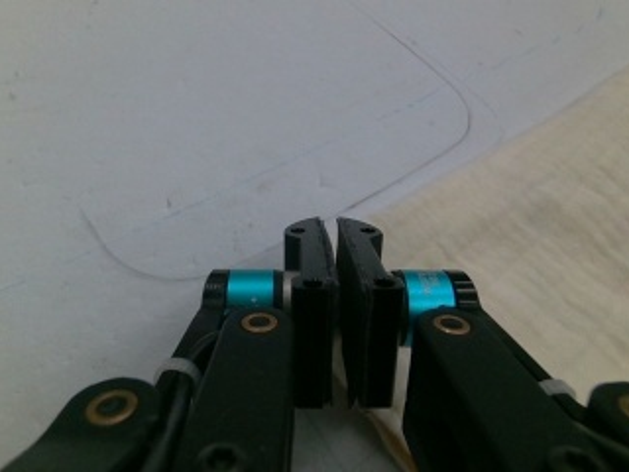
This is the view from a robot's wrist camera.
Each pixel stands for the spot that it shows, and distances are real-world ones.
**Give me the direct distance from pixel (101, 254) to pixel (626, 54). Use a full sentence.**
The real-world distance between pixel (101, 254) and pixel (626, 54) is approximately 24.3 cm.

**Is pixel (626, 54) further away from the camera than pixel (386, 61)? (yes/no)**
yes

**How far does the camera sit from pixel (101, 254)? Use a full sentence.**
The distance between the lens and pixel (101, 254) is 11.1 cm.

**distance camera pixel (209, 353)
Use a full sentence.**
The distance from the camera to pixel (209, 353) is 7.3 cm.

